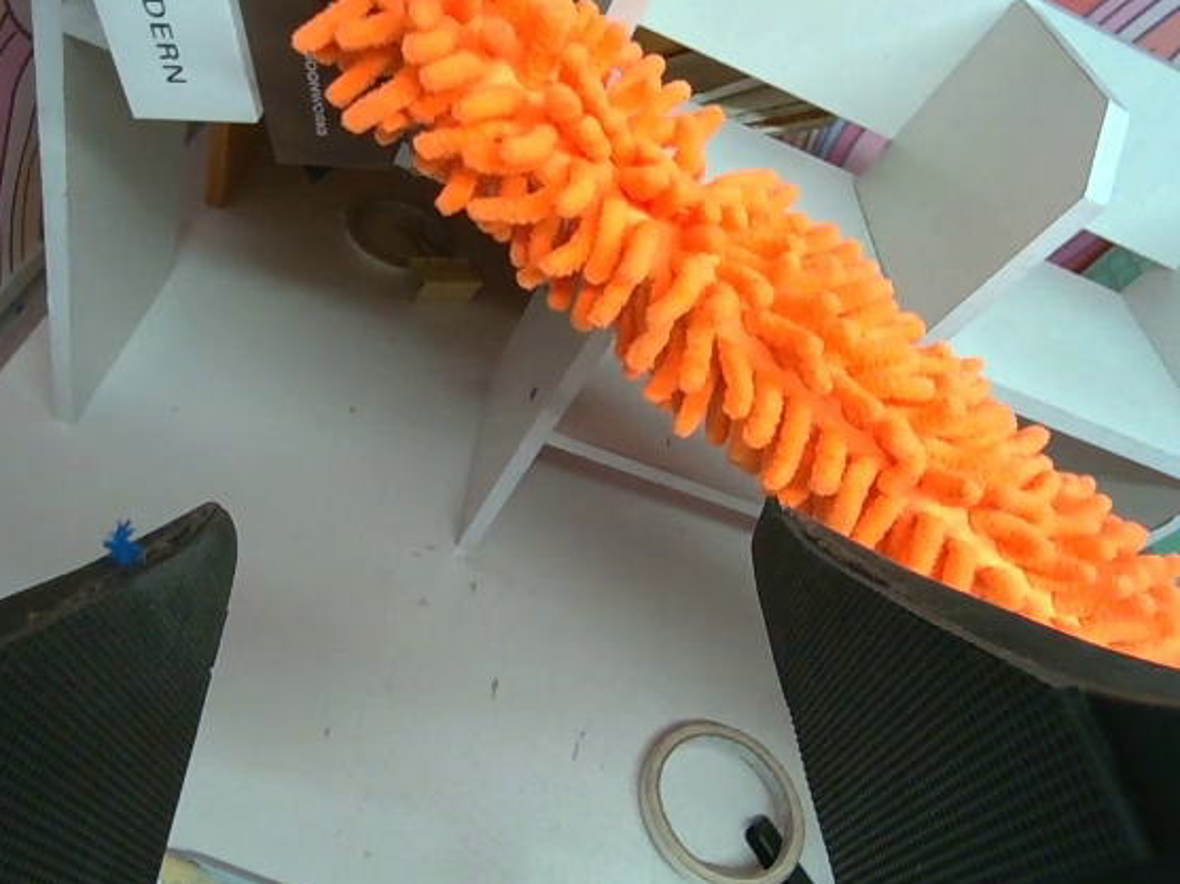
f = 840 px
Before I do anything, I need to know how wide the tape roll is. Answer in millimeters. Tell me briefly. Looks like 99 millimeters.
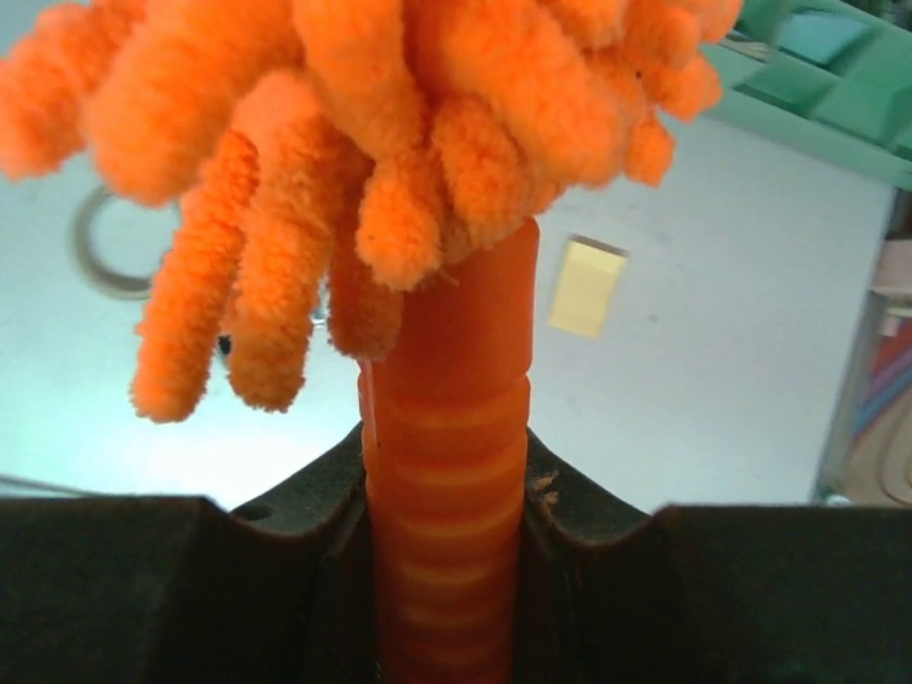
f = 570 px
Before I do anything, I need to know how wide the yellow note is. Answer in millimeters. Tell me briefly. Looks like 51 millimeters.
